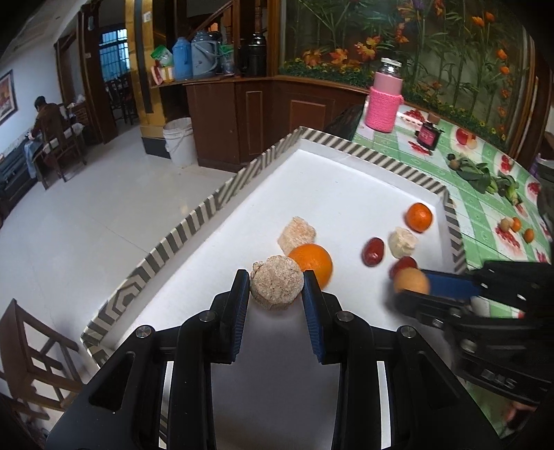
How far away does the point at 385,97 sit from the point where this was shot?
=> The point at 385,97 sits about 36.6 cm away.
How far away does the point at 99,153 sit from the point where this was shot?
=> The point at 99,153 sits about 208.2 cm away.
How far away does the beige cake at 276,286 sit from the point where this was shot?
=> The beige cake at 276,286 sits about 10.8 cm away.
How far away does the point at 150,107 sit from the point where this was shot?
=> The point at 150,107 sits about 147.9 cm away.
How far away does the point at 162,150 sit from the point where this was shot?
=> The point at 162,150 sits about 174.9 cm away.
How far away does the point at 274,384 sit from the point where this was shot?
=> The point at 274,384 sits about 10.5 cm away.
